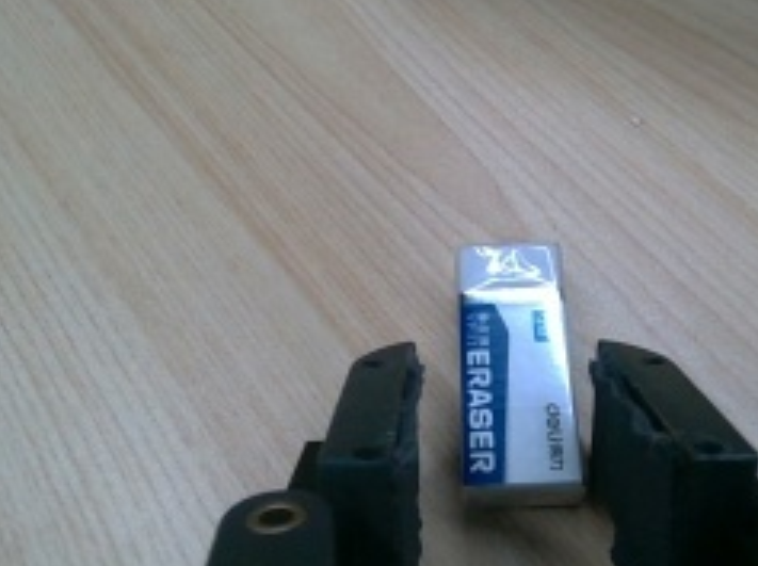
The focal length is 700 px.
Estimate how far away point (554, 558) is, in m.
0.104
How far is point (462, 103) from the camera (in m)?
0.149
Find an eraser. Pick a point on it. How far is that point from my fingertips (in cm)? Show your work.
Where the fingertips would meet: pixel (504, 388), depth ≈ 11.2 cm
Eraser: pixel (510, 369), depth ≈ 10.6 cm
Ahead = object depth - fingertip depth = 10.6 - 11.2 = -0.6 cm
Right of the fingertips ≈ 0.0 cm
Down from the fingertips ≈ -0.3 cm
Straight-line distance = √(ahead² + right² + down²) = √((-0.6)² + 0.0² + (-0.3)²) = 0.7 cm
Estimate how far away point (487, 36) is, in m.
0.159
